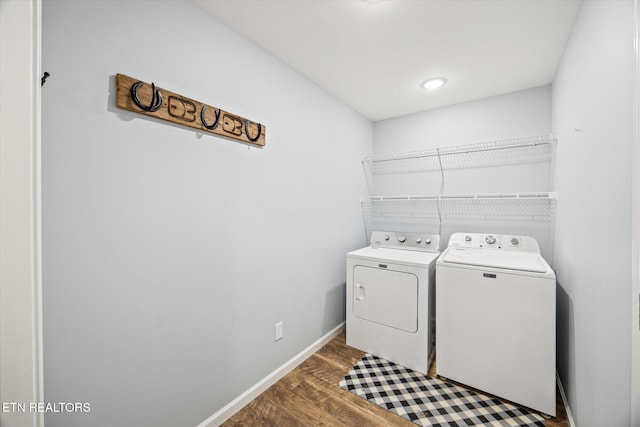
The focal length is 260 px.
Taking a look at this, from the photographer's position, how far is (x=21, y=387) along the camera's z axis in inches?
23.0

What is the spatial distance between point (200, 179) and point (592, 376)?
6.83 ft

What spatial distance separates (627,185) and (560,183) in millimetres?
1221

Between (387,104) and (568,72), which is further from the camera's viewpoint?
(387,104)

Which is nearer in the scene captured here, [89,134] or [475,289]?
[89,134]

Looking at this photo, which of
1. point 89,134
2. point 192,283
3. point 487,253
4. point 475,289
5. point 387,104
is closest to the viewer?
point 89,134

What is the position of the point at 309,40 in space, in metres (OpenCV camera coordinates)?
(-0.07, -1.11, 1.68)

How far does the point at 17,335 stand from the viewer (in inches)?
22.8

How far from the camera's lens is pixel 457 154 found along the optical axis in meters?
2.67

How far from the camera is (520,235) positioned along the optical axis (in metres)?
2.34

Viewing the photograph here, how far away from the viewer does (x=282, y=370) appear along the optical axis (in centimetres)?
194

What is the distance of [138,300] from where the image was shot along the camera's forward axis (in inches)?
46.7

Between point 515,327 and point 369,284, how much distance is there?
1012 mm

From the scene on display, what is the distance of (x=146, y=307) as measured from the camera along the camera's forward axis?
3.98 ft

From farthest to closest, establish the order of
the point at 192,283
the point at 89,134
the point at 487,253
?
the point at 487,253 → the point at 192,283 → the point at 89,134

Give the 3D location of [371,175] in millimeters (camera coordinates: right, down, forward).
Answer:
(629, -464, 3197)

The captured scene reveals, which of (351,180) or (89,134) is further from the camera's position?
(351,180)

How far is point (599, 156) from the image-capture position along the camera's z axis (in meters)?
1.10

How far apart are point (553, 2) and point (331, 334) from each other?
2.74m

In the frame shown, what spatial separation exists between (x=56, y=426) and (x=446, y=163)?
318cm

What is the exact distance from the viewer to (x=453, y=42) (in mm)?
1687

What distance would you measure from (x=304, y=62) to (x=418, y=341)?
2.28m

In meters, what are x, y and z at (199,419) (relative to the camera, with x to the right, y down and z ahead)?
(-0.65, 1.12, 1.42)
